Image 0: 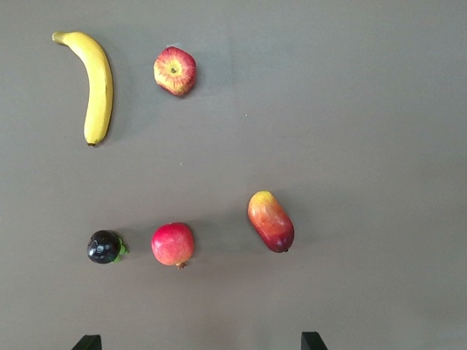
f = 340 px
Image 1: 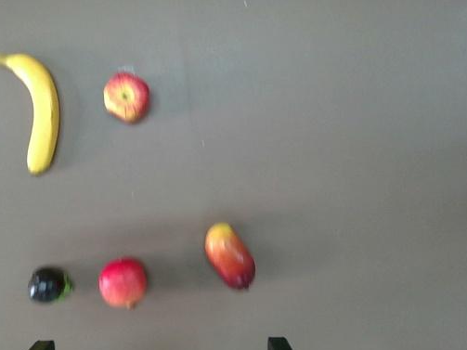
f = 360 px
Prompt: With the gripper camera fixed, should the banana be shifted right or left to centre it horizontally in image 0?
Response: right

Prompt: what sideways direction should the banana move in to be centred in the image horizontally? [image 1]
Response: right

